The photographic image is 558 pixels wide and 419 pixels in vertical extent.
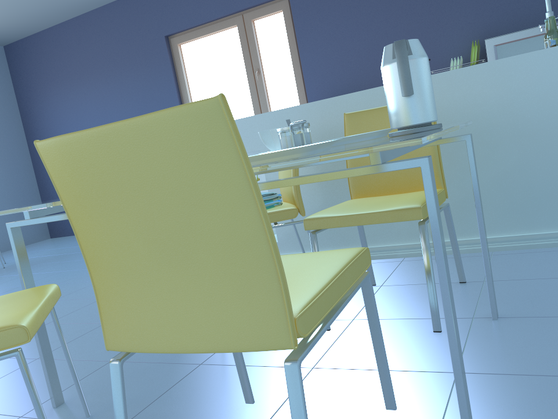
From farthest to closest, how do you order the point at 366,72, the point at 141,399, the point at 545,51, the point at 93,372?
the point at 366,72
the point at 545,51
the point at 93,372
the point at 141,399

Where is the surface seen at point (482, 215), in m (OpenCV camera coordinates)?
(0.59, 0.02, 1.49)

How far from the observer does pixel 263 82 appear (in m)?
5.05

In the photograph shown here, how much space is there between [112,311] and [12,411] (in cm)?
96

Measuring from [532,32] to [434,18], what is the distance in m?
0.87

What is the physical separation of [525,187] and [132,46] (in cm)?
468

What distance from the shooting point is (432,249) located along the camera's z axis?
2.35 meters

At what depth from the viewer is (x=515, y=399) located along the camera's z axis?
1093mm

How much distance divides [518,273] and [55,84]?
5.90 meters

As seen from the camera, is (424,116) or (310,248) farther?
(310,248)

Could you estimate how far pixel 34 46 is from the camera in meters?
6.27

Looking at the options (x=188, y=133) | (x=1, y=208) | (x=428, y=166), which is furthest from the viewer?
(x=1, y=208)

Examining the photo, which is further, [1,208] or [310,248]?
[1,208]

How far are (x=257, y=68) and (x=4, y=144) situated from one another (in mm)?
3499

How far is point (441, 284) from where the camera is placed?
929 mm

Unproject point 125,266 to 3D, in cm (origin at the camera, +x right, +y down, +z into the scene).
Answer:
(-24, 9, 82)

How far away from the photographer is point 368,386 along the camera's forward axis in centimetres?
127

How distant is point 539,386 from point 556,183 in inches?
47.7

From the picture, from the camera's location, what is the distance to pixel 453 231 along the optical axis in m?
1.84

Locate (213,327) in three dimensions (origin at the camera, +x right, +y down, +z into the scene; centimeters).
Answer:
(-10, 17, 77)

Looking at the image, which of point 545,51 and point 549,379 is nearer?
point 549,379

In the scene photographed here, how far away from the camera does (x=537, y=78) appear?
2.04m

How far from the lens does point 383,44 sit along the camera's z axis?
4419 mm
